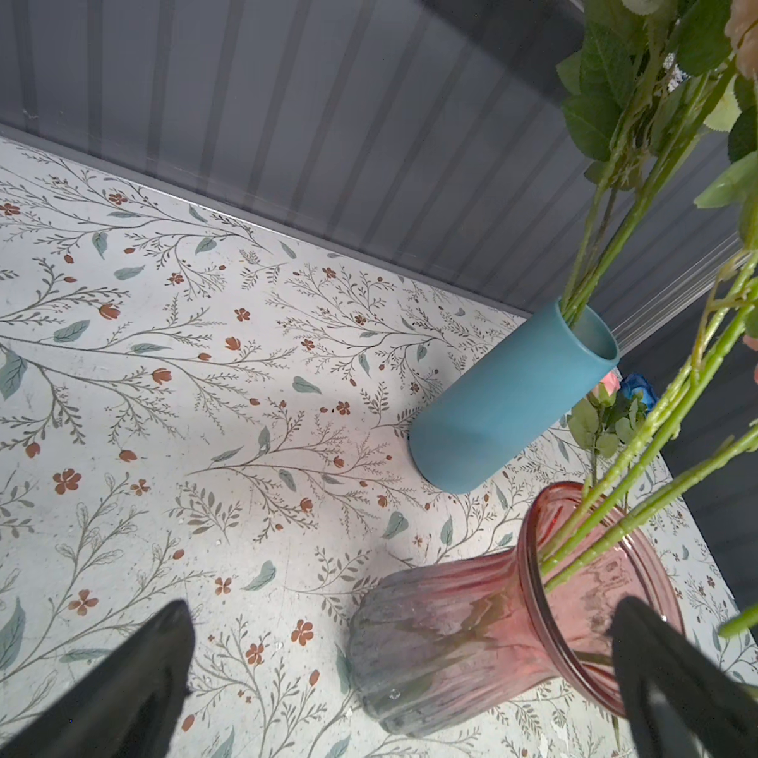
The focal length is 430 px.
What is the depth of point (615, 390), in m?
0.699
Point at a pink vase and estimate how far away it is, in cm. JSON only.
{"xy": [462, 635], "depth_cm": 24.6}
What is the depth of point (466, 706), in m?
0.255
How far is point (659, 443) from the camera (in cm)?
19.7
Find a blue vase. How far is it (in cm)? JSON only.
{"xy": [522, 388], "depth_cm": 35.7}
